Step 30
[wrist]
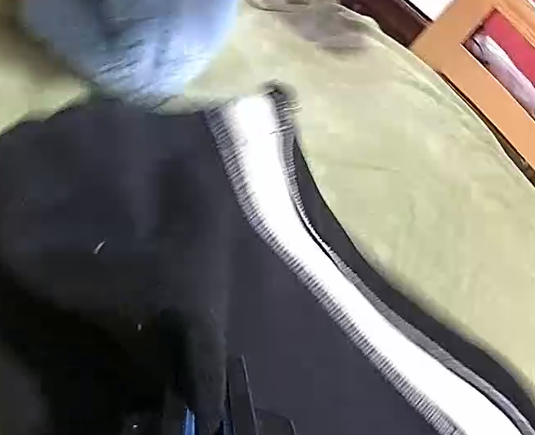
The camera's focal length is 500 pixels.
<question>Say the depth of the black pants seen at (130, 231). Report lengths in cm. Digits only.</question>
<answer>17.3</answer>
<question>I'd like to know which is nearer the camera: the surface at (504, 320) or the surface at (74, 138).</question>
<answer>surface at (74, 138)</answer>
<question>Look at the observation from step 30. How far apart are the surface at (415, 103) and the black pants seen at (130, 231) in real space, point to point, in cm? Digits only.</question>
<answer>64.6</answer>
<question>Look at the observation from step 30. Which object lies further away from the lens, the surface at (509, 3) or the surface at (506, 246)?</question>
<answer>surface at (509, 3)</answer>
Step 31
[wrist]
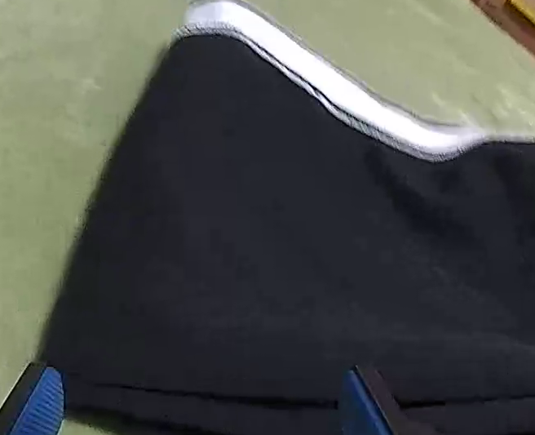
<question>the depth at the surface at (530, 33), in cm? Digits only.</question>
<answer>153.1</answer>
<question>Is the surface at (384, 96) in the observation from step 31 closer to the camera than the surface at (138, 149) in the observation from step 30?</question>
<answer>no</answer>
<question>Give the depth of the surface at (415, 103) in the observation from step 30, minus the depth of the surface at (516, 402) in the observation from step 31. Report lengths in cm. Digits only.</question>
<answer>51.9</answer>
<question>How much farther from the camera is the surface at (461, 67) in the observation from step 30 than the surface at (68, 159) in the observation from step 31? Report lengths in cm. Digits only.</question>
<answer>59.5</answer>
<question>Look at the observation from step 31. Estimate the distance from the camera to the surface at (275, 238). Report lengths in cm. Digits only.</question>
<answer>23.8</answer>
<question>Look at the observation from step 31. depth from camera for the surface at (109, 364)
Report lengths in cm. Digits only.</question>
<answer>18.0</answer>
